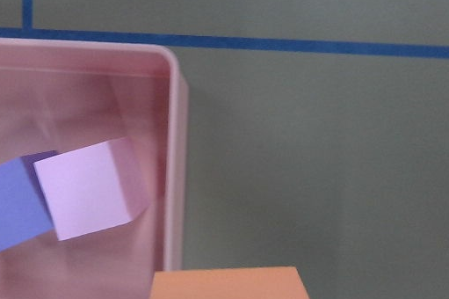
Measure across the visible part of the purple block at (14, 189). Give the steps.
Physical size ≈ 6.1 cm
Edge pixels: (3, 164), (35, 235)
Apparent size = √((35 − 3)² + (235 − 164)²) = 78 px
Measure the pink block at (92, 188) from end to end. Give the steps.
Physical size ≈ 8.2 cm
Edge pixels: (47, 202), (141, 174)
Apparent size = √((141 − 47)² + (202 − 174)²) = 98 px
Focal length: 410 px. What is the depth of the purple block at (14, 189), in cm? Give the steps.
Depth = focal length × physical size ÷ apparent size = 410 × 6.1 ÷ 78 = 32.1 cm
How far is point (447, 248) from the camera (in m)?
0.336
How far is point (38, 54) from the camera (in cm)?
30.0
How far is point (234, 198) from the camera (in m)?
0.355
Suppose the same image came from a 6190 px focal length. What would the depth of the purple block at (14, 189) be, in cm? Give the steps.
Depth = focal length × physical size ÷ apparent size = 6190 × 6.1 ÷ 78 = 484.1 cm
